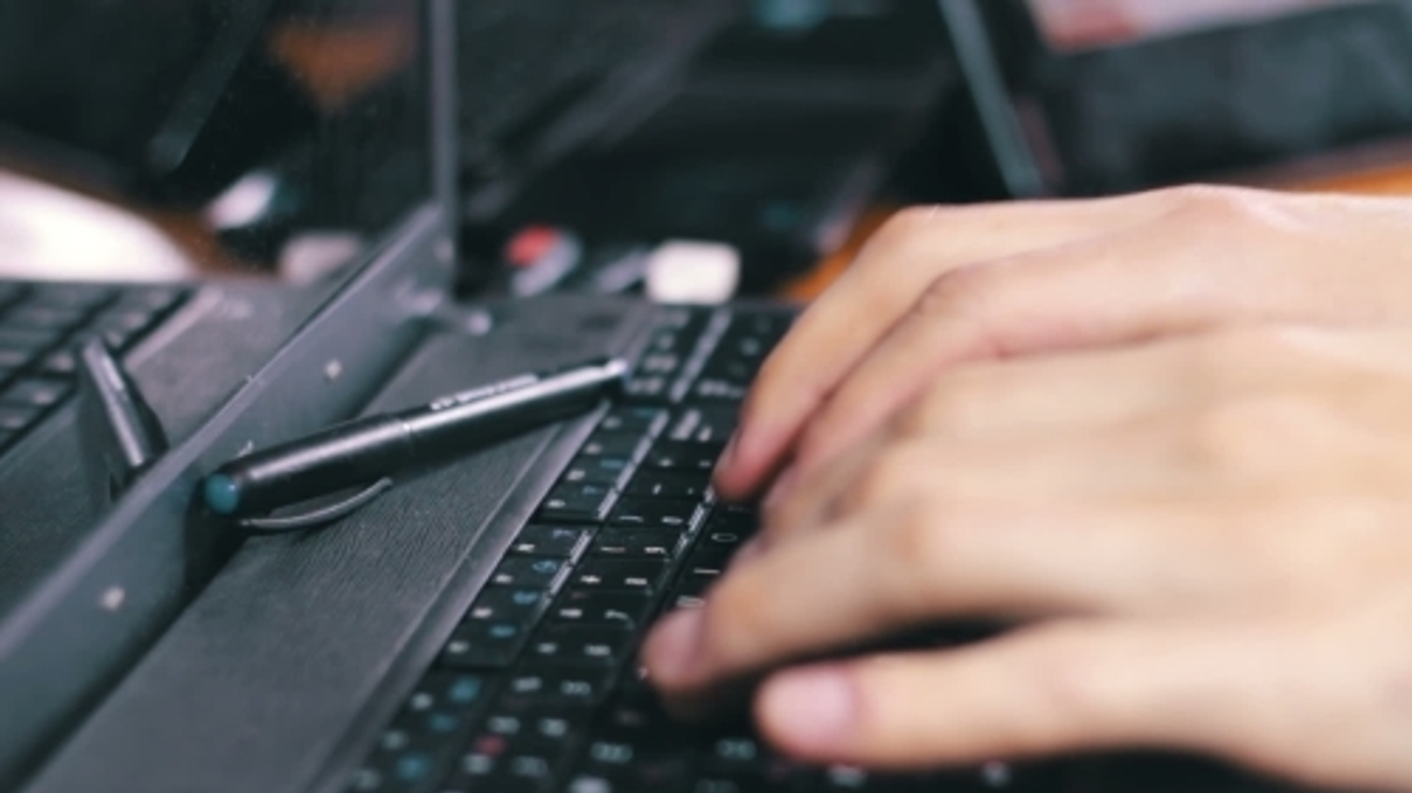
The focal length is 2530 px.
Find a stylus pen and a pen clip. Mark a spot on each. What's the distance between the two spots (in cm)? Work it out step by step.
Stylus pen: pixel (402, 441), depth: about 63.3 cm
Pen clip: pixel (314, 515), depth: about 61.9 cm
Difference in the image plane: about 2.6 cm
Depth difference = 63.3 - 61.9 = 1.4 cm
Straight-line distance = sqrt(difference in the image plane^2 + depth difference^2) = sqrt(2.6^2 + 1.4^2) = 3.0 cm
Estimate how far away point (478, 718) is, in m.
0.54
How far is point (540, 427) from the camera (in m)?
0.67
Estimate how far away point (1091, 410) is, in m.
0.55
